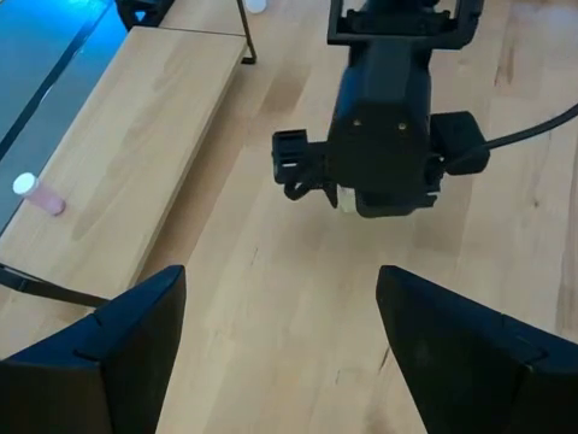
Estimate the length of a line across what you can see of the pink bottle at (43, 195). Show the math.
Real size ≈ 6.5 cm
Opposite edges: (16, 178), (64, 208)
Apparent size = √((64 − 16)² + (208 − 178)²) = 57 px
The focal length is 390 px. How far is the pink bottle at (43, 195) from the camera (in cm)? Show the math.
Depth = focal length × real size / apparent size = 390 × 6.5 / 57 = 44.5 cm
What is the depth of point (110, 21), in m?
2.169
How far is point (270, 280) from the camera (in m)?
0.444
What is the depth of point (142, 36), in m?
0.597
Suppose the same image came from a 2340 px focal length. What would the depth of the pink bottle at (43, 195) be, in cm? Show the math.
Depth = focal length × real size / apparent size = 2340 × 6.5 / 57 = 266.8 cm
